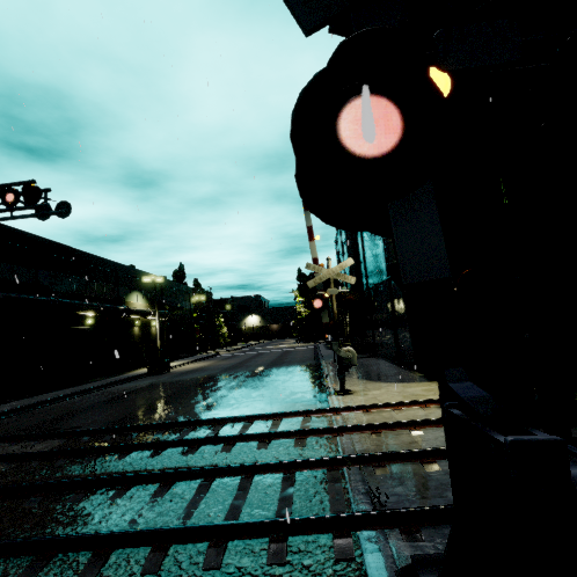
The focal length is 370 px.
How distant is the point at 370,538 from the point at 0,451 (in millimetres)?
11491

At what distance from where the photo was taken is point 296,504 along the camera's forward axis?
5.57 m

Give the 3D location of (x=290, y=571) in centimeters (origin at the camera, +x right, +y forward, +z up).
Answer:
(2, 406, -314)

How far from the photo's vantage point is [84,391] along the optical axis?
77.8 feet

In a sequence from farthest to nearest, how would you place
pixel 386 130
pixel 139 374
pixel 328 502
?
pixel 139 374 → pixel 328 502 → pixel 386 130

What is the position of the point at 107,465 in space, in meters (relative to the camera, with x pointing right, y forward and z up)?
(-4.25, 8.61, -4.15)

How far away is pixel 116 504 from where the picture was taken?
20.3ft

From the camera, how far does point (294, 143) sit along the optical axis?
182 cm

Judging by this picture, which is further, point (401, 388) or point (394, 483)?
point (401, 388)

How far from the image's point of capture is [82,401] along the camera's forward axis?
67.0 feet

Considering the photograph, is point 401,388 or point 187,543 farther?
point 401,388

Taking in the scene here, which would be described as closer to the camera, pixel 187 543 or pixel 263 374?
pixel 187 543

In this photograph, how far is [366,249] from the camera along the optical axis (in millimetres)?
28623

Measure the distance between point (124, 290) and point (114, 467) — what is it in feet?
109

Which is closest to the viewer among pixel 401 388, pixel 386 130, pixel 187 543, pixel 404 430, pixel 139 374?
pixel 386 130

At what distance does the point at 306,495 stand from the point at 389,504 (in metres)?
1.35

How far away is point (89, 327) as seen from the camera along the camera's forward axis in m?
31.6

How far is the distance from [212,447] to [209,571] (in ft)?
15.8

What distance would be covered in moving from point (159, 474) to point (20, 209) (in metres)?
11.4

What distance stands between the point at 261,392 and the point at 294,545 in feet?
44.2

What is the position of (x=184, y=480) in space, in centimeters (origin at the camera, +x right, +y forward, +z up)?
(-190, 675, -353)

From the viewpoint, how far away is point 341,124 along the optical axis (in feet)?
5.90

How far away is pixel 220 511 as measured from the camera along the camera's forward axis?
557cm
